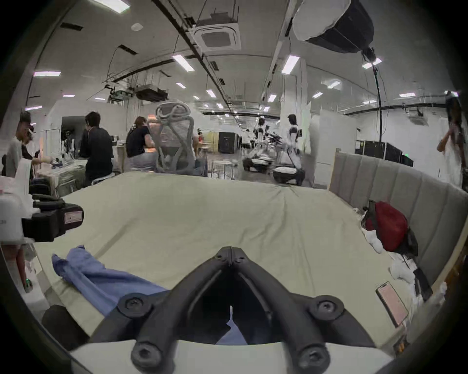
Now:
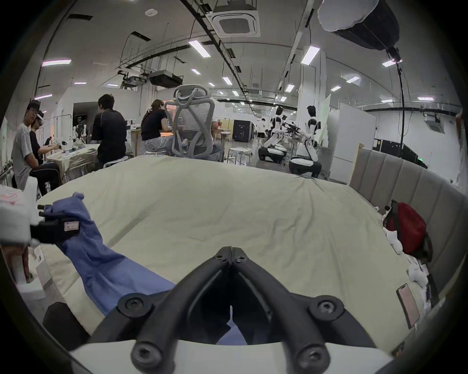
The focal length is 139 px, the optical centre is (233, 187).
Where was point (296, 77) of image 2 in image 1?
[278, 86]
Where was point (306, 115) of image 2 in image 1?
[287, 124]
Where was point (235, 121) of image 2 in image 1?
[220, 133]
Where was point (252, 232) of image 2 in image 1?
[222, 240]
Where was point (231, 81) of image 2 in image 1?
[215, 94]
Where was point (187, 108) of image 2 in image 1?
[168, 125]
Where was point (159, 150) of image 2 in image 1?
[143, 166]
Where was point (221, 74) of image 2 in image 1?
[205, 87]
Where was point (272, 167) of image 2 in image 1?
[256, 177]
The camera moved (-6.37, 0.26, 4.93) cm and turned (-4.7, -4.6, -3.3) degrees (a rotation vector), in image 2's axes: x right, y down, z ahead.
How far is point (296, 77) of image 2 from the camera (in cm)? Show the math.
In image 1: (278, 86)
Lens distortion: too large to triangulate
Estimated depth ≈ 468.7 cm
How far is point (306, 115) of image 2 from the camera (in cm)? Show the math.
In image 1: (287, 124)
Lens distortion: too large to triangulate
Estimated depth ≈ 459.4 cm
